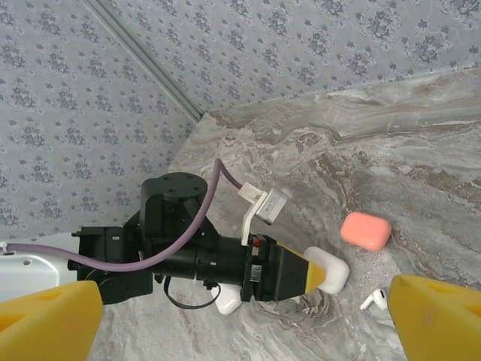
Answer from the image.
(1) To land on the white earbud, should the pink case near [366, 231] move up or down on screen?
Solution: Down.
(2) The white earbud: move left or right to align with the gripper?
Solution: Left.
(3) Looking at the picture, are the fingertips to the right or to the left of the pink case near [366, 231]?
Solution: Left.
